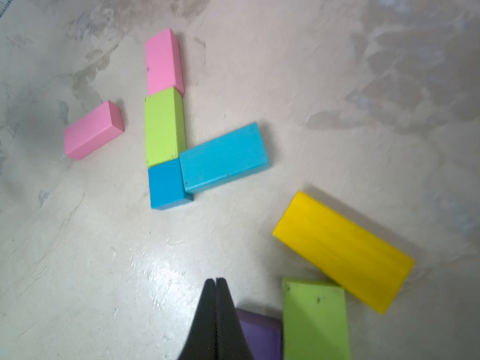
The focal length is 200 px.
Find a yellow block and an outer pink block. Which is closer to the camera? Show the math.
Yellow block: pixel (366, 265), depth ~ 10.1 cm
Outer pink block: pixel (88, 134), depth ~ 19.3 cm
Depths: 10.1 < 19.3
Closer: yellow block
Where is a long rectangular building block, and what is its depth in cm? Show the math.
Pixel: (232, 156)
Opposite edges: (182, 173), (263, 144)
Size in pixels = sqrt((263 - 182)**2 + (173 - 144)**2) = 86 px
Actual size ~ 6.0 cm
Distance = focal length * actual size / size in pixels = 200 * 6.0 / 86 = 14.0 cm
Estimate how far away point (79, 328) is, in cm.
16.6
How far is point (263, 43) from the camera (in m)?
0.166
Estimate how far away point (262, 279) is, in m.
0.128
